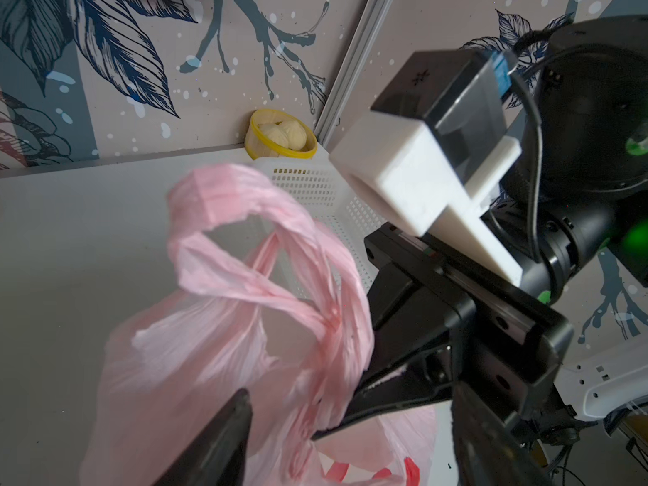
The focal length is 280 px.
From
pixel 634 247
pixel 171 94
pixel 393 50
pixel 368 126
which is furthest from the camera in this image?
pixel 393 50

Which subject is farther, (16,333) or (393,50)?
(393,50)

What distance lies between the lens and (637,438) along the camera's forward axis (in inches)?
23.84

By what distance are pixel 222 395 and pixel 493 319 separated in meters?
0.11

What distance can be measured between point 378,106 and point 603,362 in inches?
19.21

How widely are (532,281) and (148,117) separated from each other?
2.075 feet

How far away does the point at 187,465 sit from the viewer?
0.07 m

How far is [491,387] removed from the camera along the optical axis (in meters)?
0.12

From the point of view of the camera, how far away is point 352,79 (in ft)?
2.58

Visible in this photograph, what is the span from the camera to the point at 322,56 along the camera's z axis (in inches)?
29.10

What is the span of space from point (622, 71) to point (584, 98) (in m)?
0.01

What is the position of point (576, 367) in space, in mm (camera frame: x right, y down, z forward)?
(360, 166, 371)

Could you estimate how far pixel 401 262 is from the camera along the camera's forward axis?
0.14 metres

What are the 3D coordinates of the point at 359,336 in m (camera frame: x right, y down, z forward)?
(0.014, 0.033, 0.104)

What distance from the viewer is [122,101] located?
49.7 cm

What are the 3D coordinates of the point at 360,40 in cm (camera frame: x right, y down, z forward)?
(9.9, -50.1, 73.0)

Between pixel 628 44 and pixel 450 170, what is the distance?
0.10 metres

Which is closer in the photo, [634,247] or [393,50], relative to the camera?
[634,247]

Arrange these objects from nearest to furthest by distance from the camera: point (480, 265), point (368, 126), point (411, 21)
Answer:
point (368, 126) < point (480, 265) < point (411, 21)

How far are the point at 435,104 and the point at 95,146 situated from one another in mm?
610

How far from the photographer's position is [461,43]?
601 millimetres

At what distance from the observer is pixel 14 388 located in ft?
0.95

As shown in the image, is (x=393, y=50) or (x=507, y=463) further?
(x=393, y=50)
